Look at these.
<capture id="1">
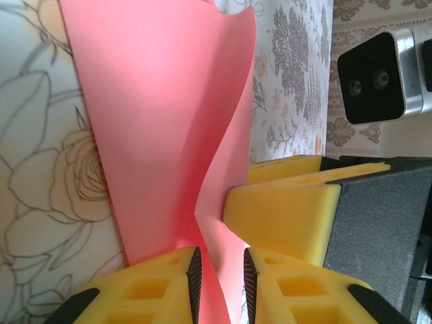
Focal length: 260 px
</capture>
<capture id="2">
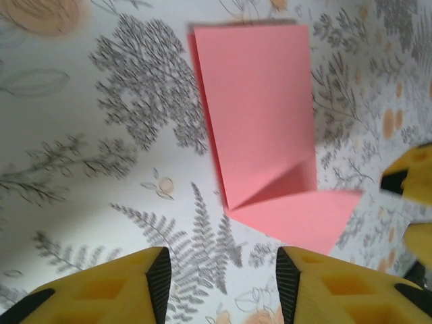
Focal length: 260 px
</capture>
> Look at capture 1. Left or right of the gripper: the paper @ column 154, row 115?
Left, I think.
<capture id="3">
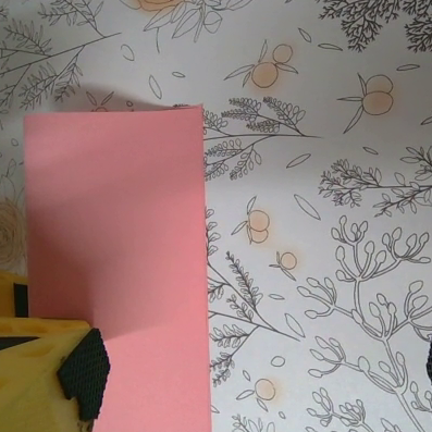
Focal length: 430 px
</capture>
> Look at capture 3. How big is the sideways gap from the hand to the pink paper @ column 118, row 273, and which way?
67 mm left to line up with the pink paper @ column 118, row 273.
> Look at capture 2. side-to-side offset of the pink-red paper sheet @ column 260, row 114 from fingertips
Roughly 25 mm right.
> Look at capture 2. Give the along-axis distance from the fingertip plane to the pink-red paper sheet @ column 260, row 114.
Close to 101 mm.
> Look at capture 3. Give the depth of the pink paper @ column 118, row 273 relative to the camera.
It's roughly 197 mm from the lens.
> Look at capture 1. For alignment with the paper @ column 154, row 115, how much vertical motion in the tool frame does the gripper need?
48 mm up relative to the gripper axis.
